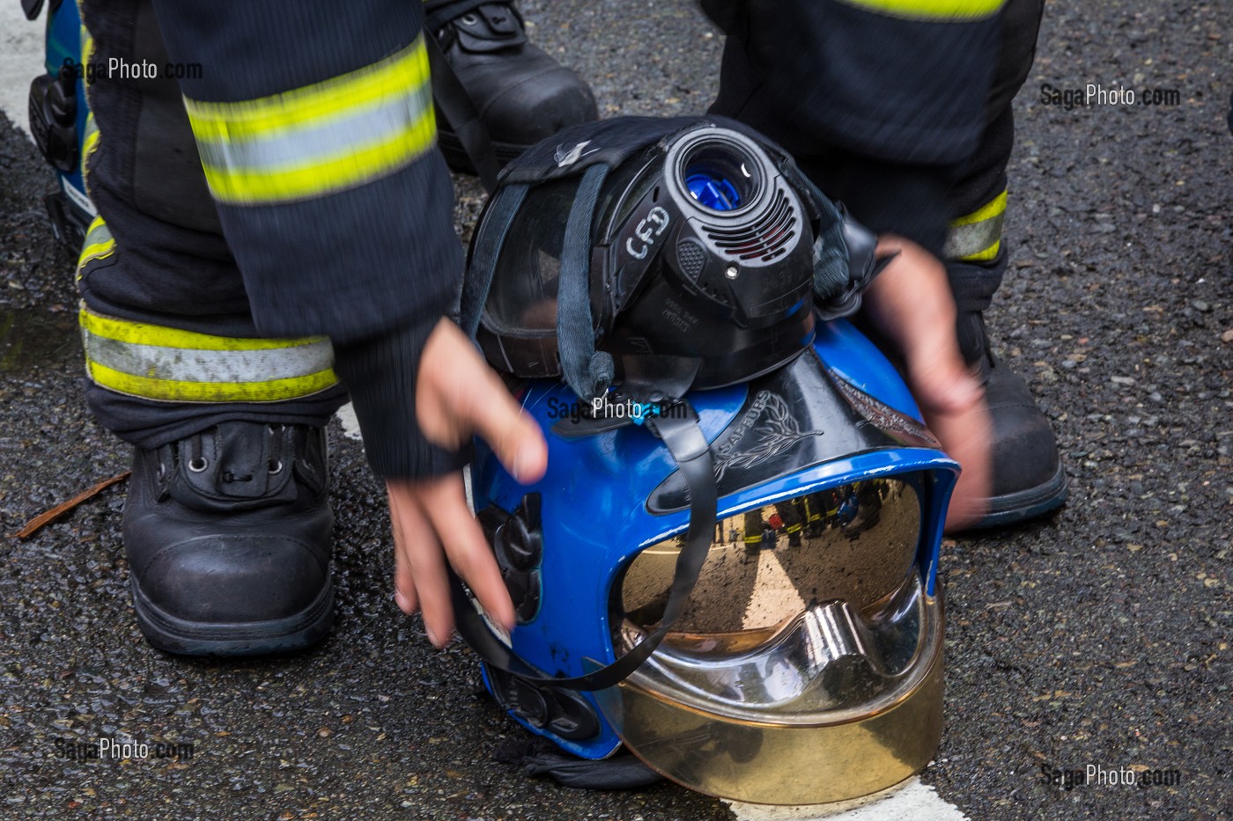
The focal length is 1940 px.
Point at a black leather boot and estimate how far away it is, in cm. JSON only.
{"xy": [1007, 409], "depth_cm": 123.1}
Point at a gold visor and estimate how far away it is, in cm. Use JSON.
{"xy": [788, 651], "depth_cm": 97.7}
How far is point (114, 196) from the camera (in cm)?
110.8
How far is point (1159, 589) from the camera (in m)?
1.167
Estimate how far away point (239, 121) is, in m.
0.804
